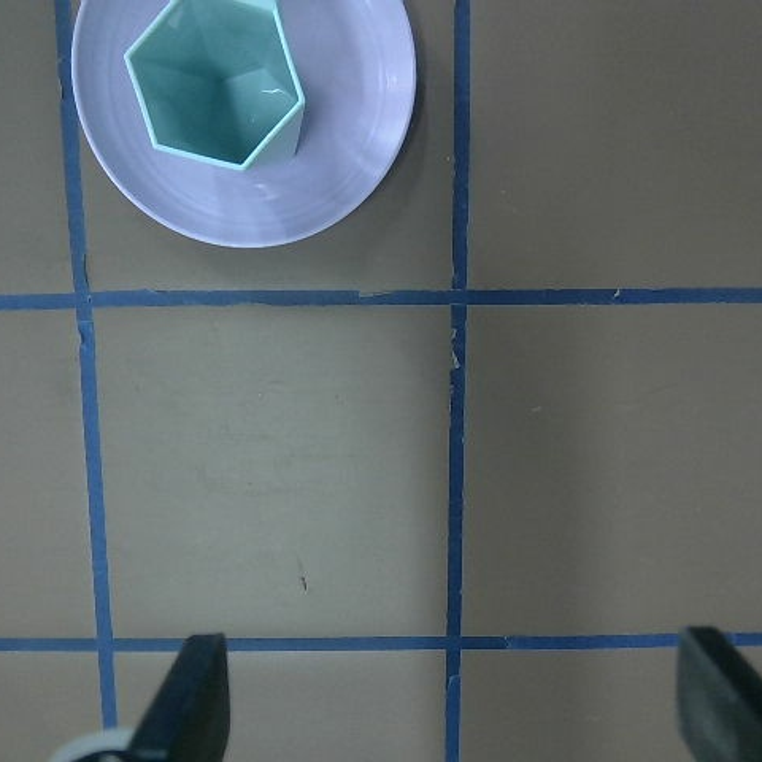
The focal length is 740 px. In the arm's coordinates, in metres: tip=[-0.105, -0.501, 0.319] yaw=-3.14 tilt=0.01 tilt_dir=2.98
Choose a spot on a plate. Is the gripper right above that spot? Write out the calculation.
Plate: at (351, 46)
Going straight down, the gripper lands at: (405, 412)
Gap right in the picture ≈ -0.030 m
Gap up in the picture ≈ 0.229 m
Picture right, in the arm's axes = (cos(yaw), sin(yaw)) = (cos(-3.14), sin(-3.14)) = (-1.000, -0.002)
Picture up, in the arm's axes = (-sin(yaw), cos(yaw)) = (0.002, -1.000)
Move = gap right · picture right + gap up · picture up = -0.030 · (-1.000, -0.002) + 0.229 · (0.002, -1.000) = (0.030, -0.229) m
Target = tip + move = (-0.105, -0.501) + (0.030, -0.229) = (-0.075, -0.730) m
Distance to move = √(0.030² + (-0.229)²) = 0.231 m
Lined up (within 0.02 m)? 0.231 ≥ 0.02, so no
